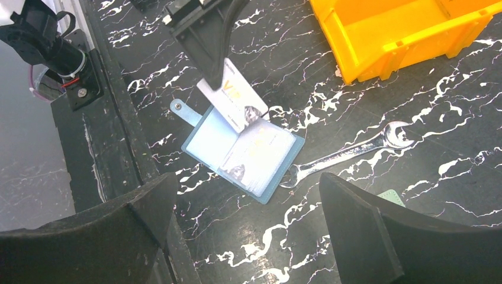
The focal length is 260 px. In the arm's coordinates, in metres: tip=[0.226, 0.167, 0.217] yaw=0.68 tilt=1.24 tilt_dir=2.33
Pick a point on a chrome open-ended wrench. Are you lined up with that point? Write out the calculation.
Chrome open-ended wrench: at (386, 139)
Going straight down, the gripper lands at: (285, 212)
Error right in the picture ≈ 0.137 m
Error up in the picture ≈ 0.086 m
Picture right, in the arm's axes = (cos(yaw), sin(yaw)) = (cos(0.68), sin(0.68)) = (0.778, 0.629)
Picture up, in the arm's axes = (-sin(yaw), cos(yaw)) = (-0.629, 0.778)
Move = error right × picture right + error up × picture up = 0.137 × (0.778, 0.629) + 0.086 × (-0.629, 0.778) = (0.052, 0.153) m
New position = tip + move = (0.226, 0.167) + (0.052, 0.153) = (0.278, 0.320) m
Length of the move = √(0.052² + 0.153²) = 0.162 m
Lined up (within 0.02 m)? 0.162 ≥ 0.02, so no
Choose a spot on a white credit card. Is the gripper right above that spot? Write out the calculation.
White credit card: at (237, 103)
Going straight down, the gripper lands at: (285, 212)
Error right in the picture ≈ -0.048 m
Error up in the picture ≈ 0.136 m
Picture right, in the arm's axes = (cos(yaw), sin(yaw)) = (cos(0.68), sin(0.68)) = (0.778, 0.629)
Picture up, in the arm's axes = (-sin(yaw), cos(yaw)) = (-0.629, 0.778)
Move = error right × picture right + error up × picture up = -0.048 × (0.778, 0.629) + 0.136 × (-0.629, 0.778) = (-0.123, 0.076) m
New position = tip + move = (0.226, 0.167) + (-0.123, 0.076) = (0.103, 0.243) m
Length of the move = √((-0.123)² + 0.076²) = 0.145 m
Lined up (within 0.02 m)? 0.145 ≥ 0.02, so no
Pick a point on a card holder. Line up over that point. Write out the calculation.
Card holder: at (211, 139)
Going straight down, the gripper lands at: (285, 212)
Error right in the picture ≈ -0.102 m
Error up in the picture ≈ 0.108 m
Picture right, in the arm's axes = (cos(yaw), sin(yaw)) = (cos(0.68), sin(0.68)) = (0.778, 0.629)
Picture up, in the arm's axes = (-sin(yaw), cos(yaw)) = (-0.629, 0.778)
Move = error right × picture right + error up × picture up = -0.102 × (0.778, 0.629) + 0.108 × (-0.629, 0.778) = (-0.147, 0.020) m
New position = tip + move = (0.226, 0.167) + (-0.147, 0.020) = (0.079, 0.187) m
Length of the move = √((-0.147)² + 0.020²) = 0.148 m
Lined up before moving (within 0.02 m)? 0.148 ≥ 0.02, so no
